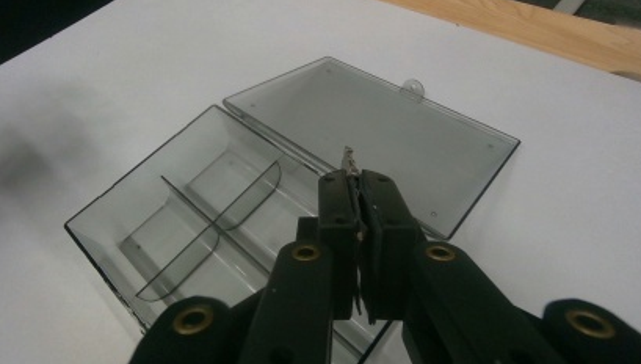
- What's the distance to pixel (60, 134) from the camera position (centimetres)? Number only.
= 31.1
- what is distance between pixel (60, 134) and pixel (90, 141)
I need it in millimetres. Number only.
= 37
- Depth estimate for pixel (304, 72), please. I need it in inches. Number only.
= 12.5
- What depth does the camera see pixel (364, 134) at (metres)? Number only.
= 0.270
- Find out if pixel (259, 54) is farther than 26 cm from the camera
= Yes.
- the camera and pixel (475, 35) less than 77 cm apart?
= Yes.
